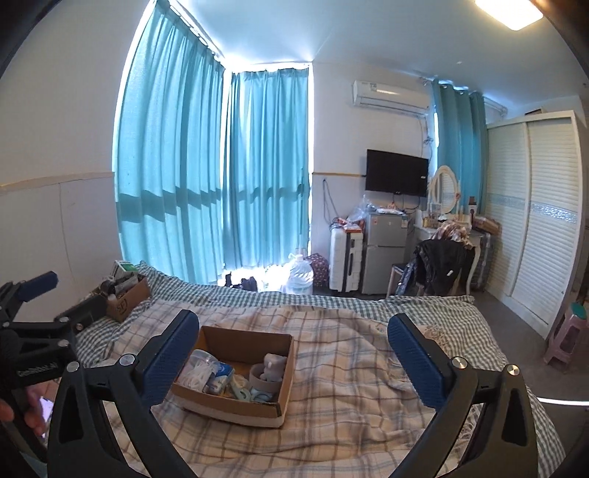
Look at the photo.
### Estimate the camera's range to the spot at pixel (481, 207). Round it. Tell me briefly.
Roughly 2.1 meters.

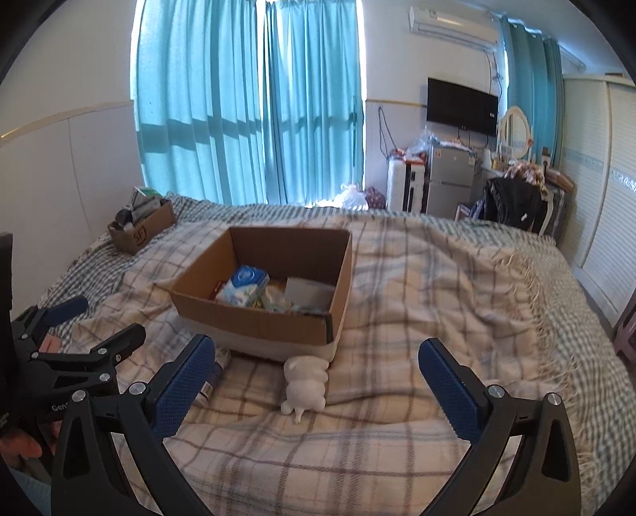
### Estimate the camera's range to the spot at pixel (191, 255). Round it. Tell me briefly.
Roughly 0.5 meters.

